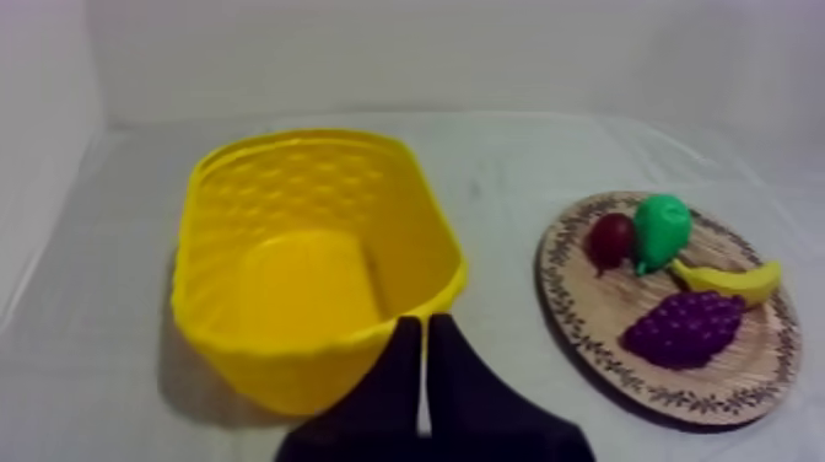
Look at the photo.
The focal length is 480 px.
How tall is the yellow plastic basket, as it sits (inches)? 4.5
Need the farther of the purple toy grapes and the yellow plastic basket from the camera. yellow plastic basket
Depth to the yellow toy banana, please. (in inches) 16.0
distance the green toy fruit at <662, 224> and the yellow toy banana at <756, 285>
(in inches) 5.1
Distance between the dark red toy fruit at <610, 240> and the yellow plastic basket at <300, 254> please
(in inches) 12.3
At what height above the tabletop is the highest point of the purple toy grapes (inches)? 2.2
